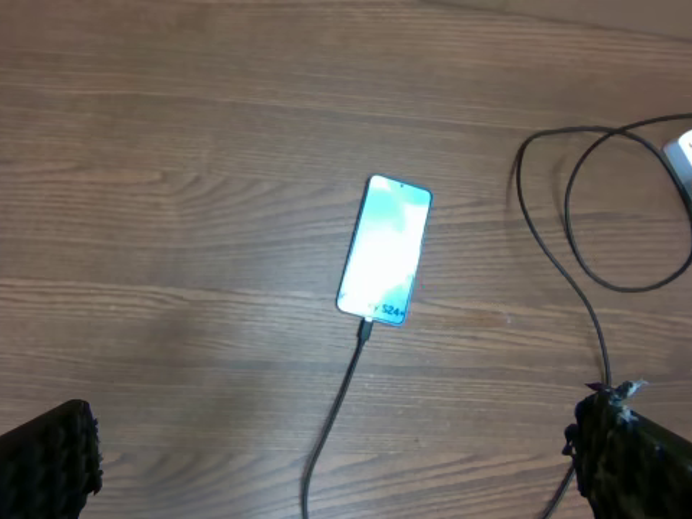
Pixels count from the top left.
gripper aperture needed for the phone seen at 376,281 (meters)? Roughly 0.073 meters.
